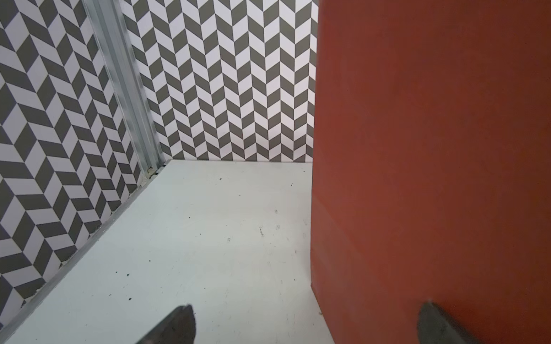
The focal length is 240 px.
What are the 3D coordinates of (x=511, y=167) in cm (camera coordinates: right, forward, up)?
(6.1, 5.8, 0.1)

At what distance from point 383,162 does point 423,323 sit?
59 mm

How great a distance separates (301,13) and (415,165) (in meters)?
0.33

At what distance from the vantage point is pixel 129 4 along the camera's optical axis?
0.34 metres

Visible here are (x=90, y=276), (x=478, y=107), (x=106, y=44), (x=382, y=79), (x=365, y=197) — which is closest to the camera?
(x=478, y=107)

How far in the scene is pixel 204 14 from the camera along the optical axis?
337 mm

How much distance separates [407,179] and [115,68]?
1.381 feet

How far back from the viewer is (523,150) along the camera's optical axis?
2.19 inches

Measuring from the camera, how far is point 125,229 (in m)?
0.28

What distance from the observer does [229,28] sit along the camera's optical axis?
0.34m

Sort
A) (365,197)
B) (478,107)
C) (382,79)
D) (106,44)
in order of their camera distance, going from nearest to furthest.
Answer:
(478,107) → (382,79) → (365,197) → (106,44)

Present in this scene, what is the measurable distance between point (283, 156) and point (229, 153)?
0.326 ft

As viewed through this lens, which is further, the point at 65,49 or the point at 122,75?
the point at 122,75

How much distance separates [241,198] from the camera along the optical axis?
1.051ft

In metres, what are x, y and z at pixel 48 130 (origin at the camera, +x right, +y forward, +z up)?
(-0.259, 0.282, 0.045)

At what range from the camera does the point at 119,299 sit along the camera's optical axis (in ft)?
0.71

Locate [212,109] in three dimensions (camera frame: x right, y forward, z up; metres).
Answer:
(-0.105, 0.406, 0.100)

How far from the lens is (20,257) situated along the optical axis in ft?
0.84

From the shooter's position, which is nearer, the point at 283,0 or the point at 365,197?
the point at 365,197

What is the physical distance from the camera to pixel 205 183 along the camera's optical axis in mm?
349

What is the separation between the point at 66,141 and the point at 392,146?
1.219 feet

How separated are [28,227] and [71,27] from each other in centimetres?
22.9

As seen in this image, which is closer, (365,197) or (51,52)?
(365,197)
